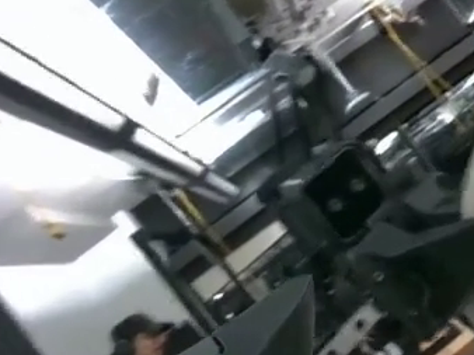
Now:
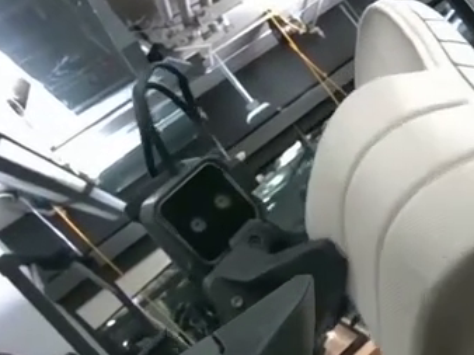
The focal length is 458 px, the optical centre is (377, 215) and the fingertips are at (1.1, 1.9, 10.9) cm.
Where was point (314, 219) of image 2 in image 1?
out of view
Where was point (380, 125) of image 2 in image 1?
out of view
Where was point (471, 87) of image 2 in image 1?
out of view
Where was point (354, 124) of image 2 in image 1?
out of view
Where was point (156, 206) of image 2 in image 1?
[302, 187]
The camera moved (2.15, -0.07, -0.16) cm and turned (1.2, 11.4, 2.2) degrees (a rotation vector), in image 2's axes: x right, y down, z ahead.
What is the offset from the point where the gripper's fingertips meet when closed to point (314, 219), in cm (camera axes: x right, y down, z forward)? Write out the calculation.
In image 1: out of view, so can't triangulate
Depth ≈ 17.5 cm
Right of the camera = (x - centre x) * depth / focal length = (314 - 377) * 17.5 / 458 = -2.4 cm
Down from the camera = (y - centre y) * depth / focal length = (219 - 215) * 17.5 / 458 = 0.2 cm
Offset = (right, down, depth) - fingertips = (-2.4, 0.2, 17.5) - (1.1, 1.9, 10.9) = (-3.5, -1.7, 6.6) cm
If I closed now, would that point be between the fingertips? no
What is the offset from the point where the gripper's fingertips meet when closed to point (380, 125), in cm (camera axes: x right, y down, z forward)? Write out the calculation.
In image 1: out of view, so can't triangulate
Depth ≈ 13.4 cm
Right of the camera = (x - centre x) * depth / focal length = (380 - 377) * 13.4 / 458 = 0.1 cm
Down from the camera = (y - centre y) * depth / focal length = (125 - 215) * 13.4 / 458 = -2.6 cm
Offset = (right, down, depth) - fingertips = (0.1, -2.6, 13.4) - (1.1, 1.9, 10.9) = (-1.0, -4.5, 2.5) cm
If I closed now, would that point be between the fingertips? no
